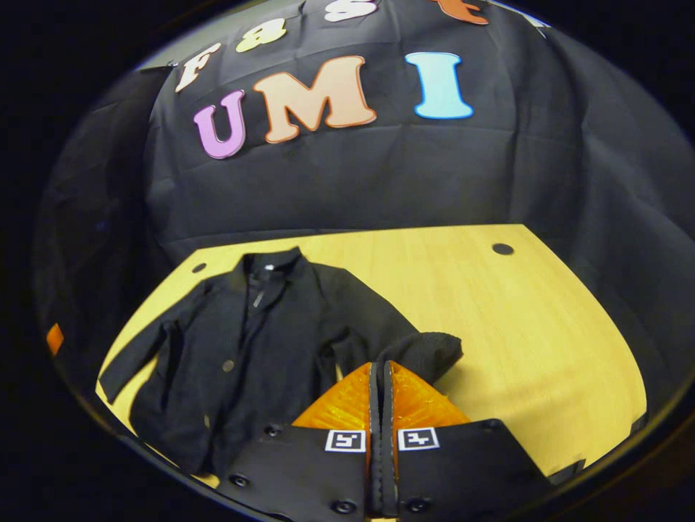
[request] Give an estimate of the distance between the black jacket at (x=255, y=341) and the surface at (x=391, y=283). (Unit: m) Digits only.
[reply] 0.250
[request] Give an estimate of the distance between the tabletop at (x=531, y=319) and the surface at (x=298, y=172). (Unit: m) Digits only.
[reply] 0.733
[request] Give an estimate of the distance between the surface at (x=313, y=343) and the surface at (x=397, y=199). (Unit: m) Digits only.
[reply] 0.525
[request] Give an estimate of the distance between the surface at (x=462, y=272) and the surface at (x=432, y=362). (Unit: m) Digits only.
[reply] 0.293
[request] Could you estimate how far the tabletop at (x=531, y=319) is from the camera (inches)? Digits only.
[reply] 10.8
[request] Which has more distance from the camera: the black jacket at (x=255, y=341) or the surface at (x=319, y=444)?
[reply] black jacket at (x=255, y=341)
